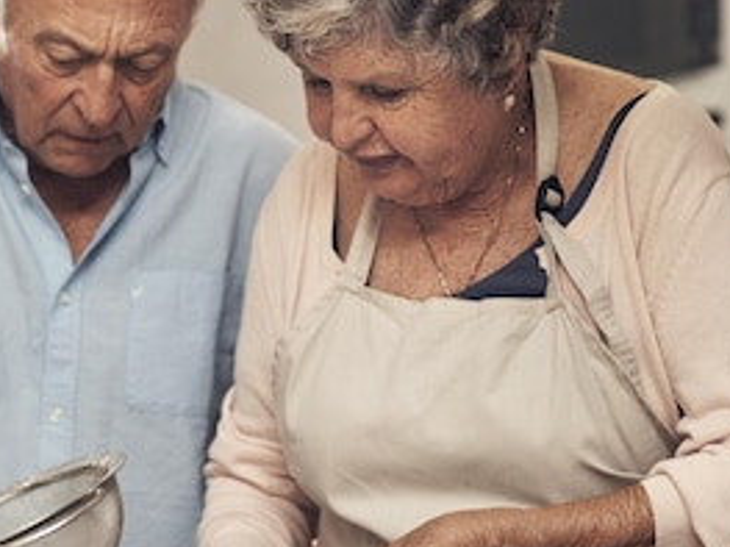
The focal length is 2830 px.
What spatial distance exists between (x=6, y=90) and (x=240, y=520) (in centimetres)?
49

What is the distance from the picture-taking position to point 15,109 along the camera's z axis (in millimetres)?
2576

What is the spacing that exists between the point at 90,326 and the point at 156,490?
16cm

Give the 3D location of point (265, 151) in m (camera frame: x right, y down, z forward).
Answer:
(-0.10, -0.12, 2.74)

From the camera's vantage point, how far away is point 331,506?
2.35 meters

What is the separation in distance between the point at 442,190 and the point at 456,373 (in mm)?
150

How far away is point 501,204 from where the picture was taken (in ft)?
7.75

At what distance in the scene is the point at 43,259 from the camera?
2.63 meters

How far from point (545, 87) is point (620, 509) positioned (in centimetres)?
39

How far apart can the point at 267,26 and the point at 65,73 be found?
0.98 feet

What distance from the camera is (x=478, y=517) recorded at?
7.01 feet

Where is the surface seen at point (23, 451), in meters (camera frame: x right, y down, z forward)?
(-0.31, 0.16, 2.59)

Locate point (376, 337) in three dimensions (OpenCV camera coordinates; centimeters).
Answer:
(1, 5, 233)

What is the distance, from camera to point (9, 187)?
2644mm

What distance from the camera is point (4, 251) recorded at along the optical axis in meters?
2.64

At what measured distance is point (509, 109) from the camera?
2.32 meters

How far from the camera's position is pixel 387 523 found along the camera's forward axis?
91.6 inches

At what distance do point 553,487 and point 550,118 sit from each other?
0.30m
